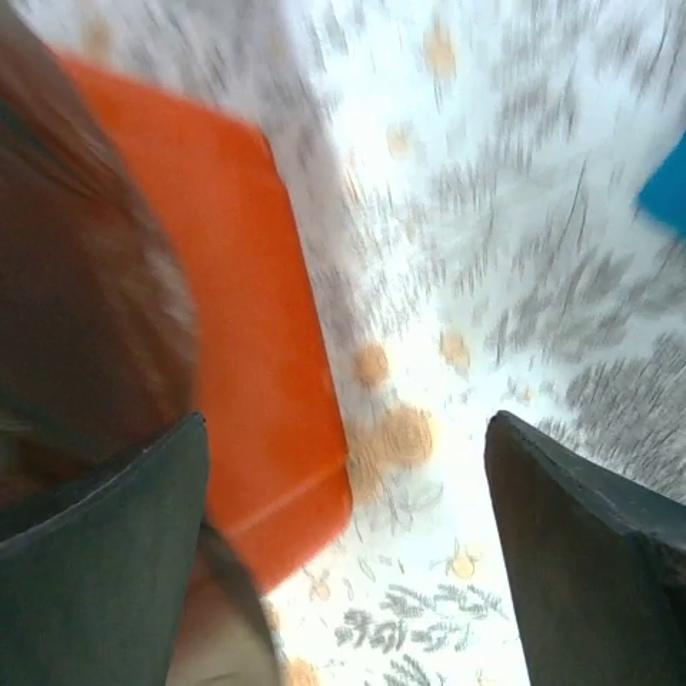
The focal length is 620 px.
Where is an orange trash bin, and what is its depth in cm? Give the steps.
Pixel: (197, 156)
Edges: (162, 90), (313, 554)
Apparent size = sqrt((313 - 162)^2 + (554 - 90)^2) = 488 px
Real size ≈ 21.3 cm
Depth = focal length * real size / apparent size = 620 * 21.3 / 488 = 27.1 cm
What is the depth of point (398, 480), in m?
0.309
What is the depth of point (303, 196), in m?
0.318
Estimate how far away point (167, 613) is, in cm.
11.6
